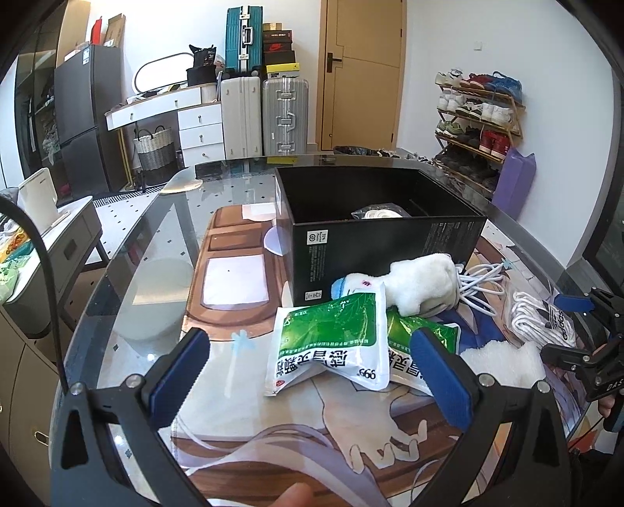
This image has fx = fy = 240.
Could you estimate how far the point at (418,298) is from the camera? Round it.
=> approximately 14 centimetres
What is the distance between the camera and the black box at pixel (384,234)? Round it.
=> approximately 16 centimetres
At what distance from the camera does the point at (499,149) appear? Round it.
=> approximately 100 centimetres
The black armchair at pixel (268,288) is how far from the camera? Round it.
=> I'd need a view that shows the black armchair, and this one doesn't.
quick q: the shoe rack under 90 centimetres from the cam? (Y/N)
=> N
